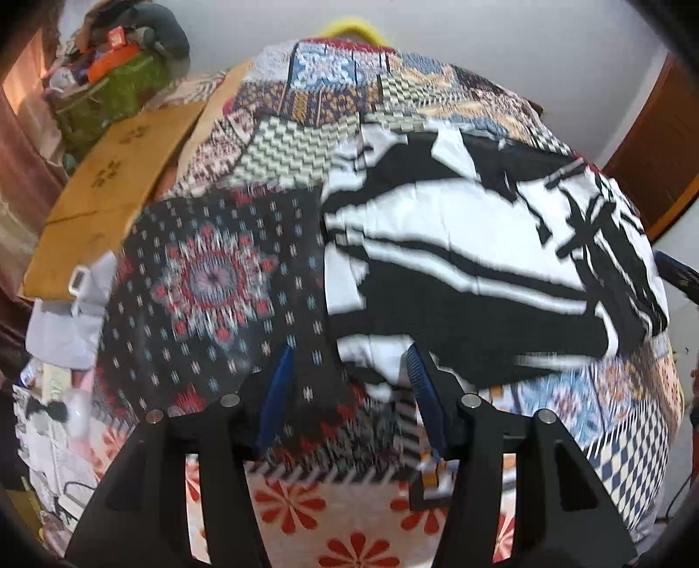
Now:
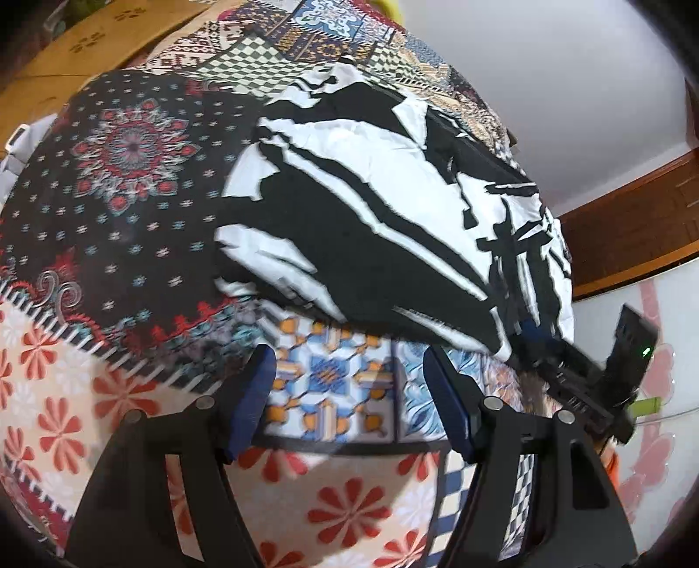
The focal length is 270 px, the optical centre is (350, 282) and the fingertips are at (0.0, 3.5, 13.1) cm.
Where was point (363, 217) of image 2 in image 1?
[459, 285]
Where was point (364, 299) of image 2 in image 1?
[484, 363]
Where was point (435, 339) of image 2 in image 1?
[549, 371]
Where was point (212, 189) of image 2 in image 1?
[308, 297]
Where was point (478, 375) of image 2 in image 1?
[590, 387]
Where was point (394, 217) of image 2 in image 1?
[485, 271]
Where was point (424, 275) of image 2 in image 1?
[528, 316]
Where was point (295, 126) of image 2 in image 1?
[359, 212]
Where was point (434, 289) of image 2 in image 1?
[540, 324]
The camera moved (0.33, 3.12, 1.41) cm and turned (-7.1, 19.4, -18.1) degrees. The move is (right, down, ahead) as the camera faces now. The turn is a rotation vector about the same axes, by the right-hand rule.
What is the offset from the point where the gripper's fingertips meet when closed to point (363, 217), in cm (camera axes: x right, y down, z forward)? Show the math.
In image 1: (459, 285)
Lens distortion: too large to triangulate
Depth by eye ≈ 15.6 cm
Right of the camera ≈ 0.8 cm
Down from the camera ≈ -3.9 cm
From the fingertips = (right, down, depth) − fingertips = (0.8, -3.9, 15.6) − (0.0, 3.5, 13.1) = (0.8, -7.4, 2.5) cm
Between the fingers? no
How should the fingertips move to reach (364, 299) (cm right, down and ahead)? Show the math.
In image 1: (484, 363)
Lens distortion: too large to triangulate
Depth by eye ≈ 13.9 cm
Right of the camera = (x − centre x) × depth ÷ focal length = (364 − 350) × 13.9 ÷ 270 = 0.7 cm
Down from the camera = (y − centre y) × depth ÷ focal length = (299 − 282) × 13.9 ÷ 270 = 0.9 cm
From the fingertips = (right, down, depth) − fingertips = (0.7, 0.9, 13.9) − (0.0, 3.5, 13.1) = (0.7, -2.6, 0.8) cm
Between the fingers? no
